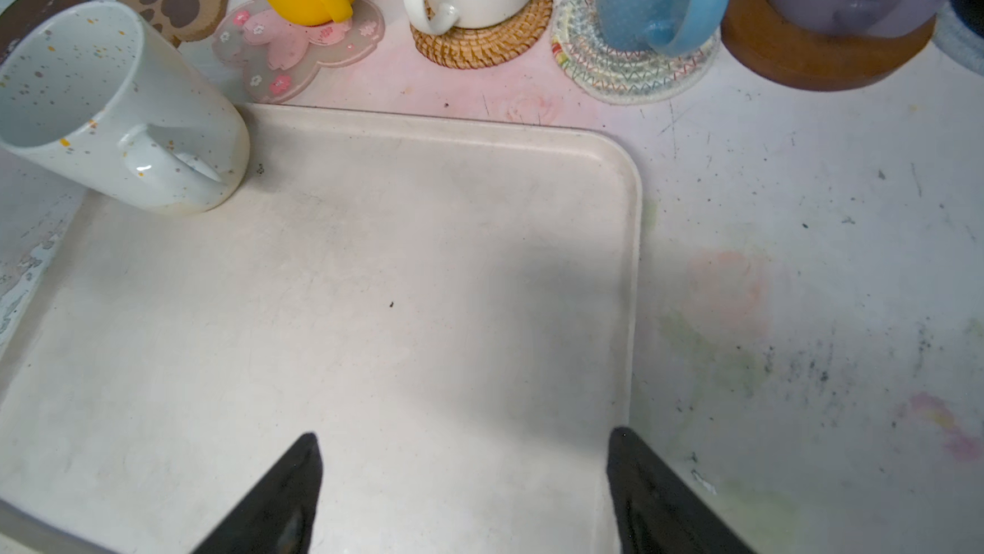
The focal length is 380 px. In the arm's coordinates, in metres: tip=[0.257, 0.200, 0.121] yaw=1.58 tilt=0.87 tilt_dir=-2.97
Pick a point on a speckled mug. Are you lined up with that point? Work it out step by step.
Speckled mug: at (116, 114)
Spot straight below the gripper: (497, 421)
Offset right in the image ≈ -0.174 m
Offset up in the image ≈ 0.128 m
Image right, in the arm's axes = (cos(yaw), sin(yaw)) = (cos(1.58), sin(1.58)) = (-0.009, 1.000)
Image up, in the arm's axes = (-sin(yaw), cos(yaw)) = (-1.000, -0.009)
Move = offset right * image right + offset up * image up = -0.174 * (-0.009, 1.000) + 0.128 * (-1.000, -0.009) = (-0.126, -0.175) m
Target = tip + move = (0.257, 0.200) + (-0.126, -0.175) = (0.131, 0.025) m
Distance to move = sqrt((-0.126)^2 + (-0.175)^2) = 0.216 m
Lined up (within 0.02 m)? 0.216 >= 0.02, so no
